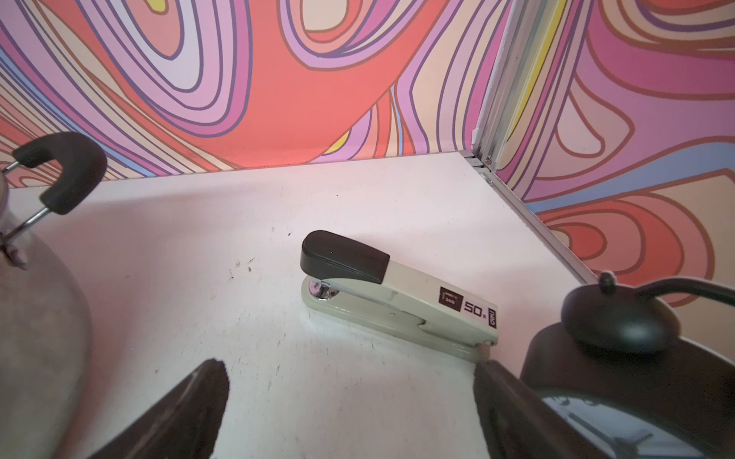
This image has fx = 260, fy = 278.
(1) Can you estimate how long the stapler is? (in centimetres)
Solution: Approximately 14.9 centimeters.
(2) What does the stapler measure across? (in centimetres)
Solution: 5.4 centimeters wide.
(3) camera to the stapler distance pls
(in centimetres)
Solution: I'd estimate 18.6 centimeters.
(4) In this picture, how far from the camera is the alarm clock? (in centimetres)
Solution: Estimated at 10.7 centimeters.
